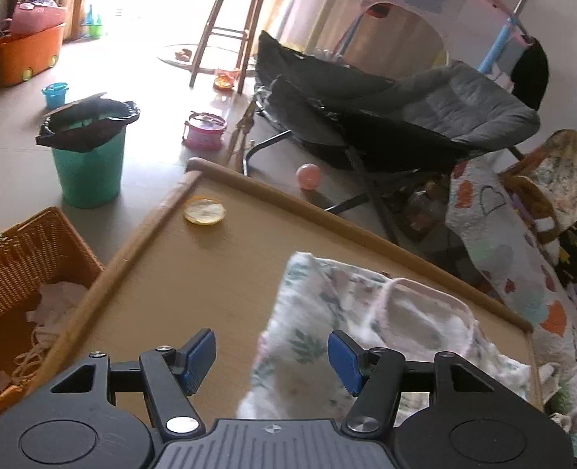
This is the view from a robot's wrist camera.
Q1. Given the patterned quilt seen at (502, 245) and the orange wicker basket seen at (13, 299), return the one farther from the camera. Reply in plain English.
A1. Depth comparison of the patterned quilt seen at (502, 245) and the orange wicker basket seen at (13, 299): the farther is the patterned quilt.

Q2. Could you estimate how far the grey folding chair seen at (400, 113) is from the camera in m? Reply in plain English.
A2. The distance between the lens and the grey folding chair seen at (400, 113) is 0.930 m.

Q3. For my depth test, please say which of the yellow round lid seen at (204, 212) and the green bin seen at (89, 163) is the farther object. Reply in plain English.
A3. Of the pair the yellow round lid seen at (204, 212) and the green bin seen at (89, 163), the one farther out is the green bin.

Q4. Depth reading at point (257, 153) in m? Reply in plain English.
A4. From where the picture was taken, point (257, 153) is about 1.164 m away.

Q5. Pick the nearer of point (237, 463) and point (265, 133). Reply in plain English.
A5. For point (237, 463) versus point (265, 133), closer to the camera is point (237, 463).

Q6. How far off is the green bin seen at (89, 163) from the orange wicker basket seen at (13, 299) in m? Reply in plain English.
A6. The Euclidean distance from the orange wicker basket seen at (13, 299) to the green bin seen at (89, 163) measures 0.371 m.

